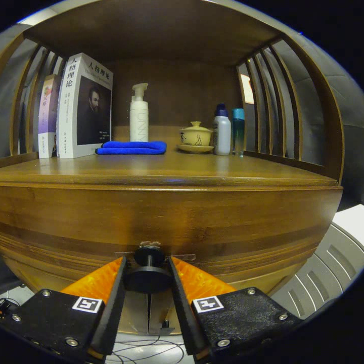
Given the drawer knob located at (149, 268) and the spot at (252, 113), return the one farther from the camera.

The spot at (252, 113).

How much distance separates the camera from the spot at (47, 221)?

11.2 centimetres.

Who's farther from the camera here, the spot at (175, 105) or the spot at (106, 193)?

The spot at (175, 105).

